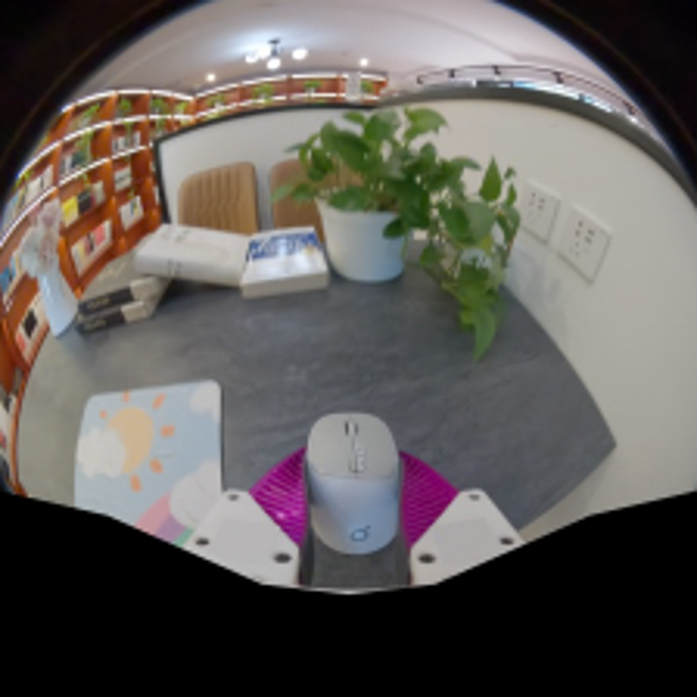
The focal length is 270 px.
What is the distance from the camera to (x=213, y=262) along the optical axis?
395mm

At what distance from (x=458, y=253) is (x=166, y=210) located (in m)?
1.507

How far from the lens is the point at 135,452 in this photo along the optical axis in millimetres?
215

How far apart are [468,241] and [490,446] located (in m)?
0.266

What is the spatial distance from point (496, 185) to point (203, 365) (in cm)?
44.4

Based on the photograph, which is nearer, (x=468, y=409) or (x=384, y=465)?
(x=384, y=465)

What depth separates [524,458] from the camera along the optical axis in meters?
0.229

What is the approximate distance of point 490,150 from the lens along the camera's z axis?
392mm

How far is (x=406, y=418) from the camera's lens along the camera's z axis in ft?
0.886

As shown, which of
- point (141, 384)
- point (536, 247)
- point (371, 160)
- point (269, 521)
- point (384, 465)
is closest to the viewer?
point (269, 521)

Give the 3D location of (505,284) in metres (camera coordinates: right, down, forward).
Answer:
(0.320, -0.129, 0.481)

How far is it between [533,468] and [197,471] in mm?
347

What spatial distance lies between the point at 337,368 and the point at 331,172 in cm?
27.9

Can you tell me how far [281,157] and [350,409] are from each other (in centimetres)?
133.7

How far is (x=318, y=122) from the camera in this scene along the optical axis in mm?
986

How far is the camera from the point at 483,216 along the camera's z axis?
25.4cm

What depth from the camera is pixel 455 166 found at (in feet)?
0.892

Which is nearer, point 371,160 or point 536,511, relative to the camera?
point 536,511

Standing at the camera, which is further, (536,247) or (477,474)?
(536,247)

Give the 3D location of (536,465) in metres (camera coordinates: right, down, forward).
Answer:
(0.204, 0.128, 0.221)

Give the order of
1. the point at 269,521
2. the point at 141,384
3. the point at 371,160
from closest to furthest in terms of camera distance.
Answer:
the point at 269,521 → the point at 371,160 → the point at 141,384

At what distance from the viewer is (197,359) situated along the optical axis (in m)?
0.318

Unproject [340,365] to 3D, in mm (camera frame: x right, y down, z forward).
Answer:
(-10, 21, 319)
